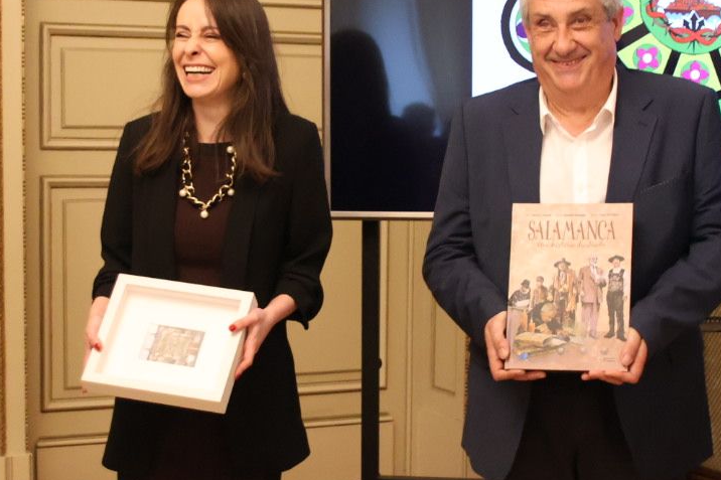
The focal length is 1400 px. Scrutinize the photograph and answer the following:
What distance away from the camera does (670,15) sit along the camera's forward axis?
314cm

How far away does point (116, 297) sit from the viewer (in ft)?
8.08

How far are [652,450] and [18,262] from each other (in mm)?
2579

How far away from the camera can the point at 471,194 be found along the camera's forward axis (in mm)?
2542

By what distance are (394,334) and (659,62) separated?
7.88ft

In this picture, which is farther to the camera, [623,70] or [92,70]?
[92,70]

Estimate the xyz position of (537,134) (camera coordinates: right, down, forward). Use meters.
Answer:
(0.31, -0.19, 2.49)

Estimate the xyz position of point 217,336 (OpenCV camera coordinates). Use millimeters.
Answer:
(-249, 168, 2424)

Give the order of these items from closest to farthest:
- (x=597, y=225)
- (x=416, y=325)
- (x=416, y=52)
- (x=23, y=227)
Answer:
(x=597, y=225) → (x=416, y=52) → (x=23, y=227) → (x=416, y=325)

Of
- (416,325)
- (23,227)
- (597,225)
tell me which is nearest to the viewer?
(597,225)

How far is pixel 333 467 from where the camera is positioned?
17.2 feet

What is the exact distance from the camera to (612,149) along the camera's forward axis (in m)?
2.45

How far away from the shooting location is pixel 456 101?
320 centimetres

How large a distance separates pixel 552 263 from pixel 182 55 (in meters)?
0.76

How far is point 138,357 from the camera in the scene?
2412 mm

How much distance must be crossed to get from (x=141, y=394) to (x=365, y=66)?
114 cm

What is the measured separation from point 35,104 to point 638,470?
2.96 metres

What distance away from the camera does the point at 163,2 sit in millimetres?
4950

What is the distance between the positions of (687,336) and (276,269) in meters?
0.77

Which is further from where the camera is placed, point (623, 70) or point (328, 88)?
point (328, 88)

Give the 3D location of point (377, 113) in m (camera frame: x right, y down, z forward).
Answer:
(0.04, -0.29, 3.24)

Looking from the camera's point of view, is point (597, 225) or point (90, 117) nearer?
point (597, 225)

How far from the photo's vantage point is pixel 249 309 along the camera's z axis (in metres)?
2.44
